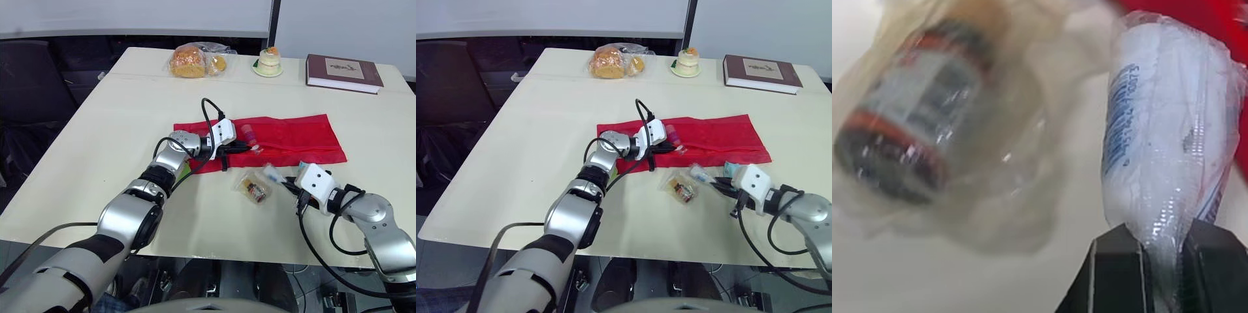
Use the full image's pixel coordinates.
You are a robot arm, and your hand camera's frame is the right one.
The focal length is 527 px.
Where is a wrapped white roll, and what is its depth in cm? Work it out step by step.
Pixel: (1171, 128)
Edges: (1101, 178), (1218, 207)
Size in the image = √((1218 − 1101)² + (207 − 178)²) = 121 px
Physical size ≈ 2.4 cm
Depth = focal length × physical size ÷ size in the image = 527 × 2.4 ÷ 121 = 10.5 cm
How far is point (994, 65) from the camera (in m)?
0.147
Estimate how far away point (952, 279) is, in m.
0.128
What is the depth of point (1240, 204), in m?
0.160
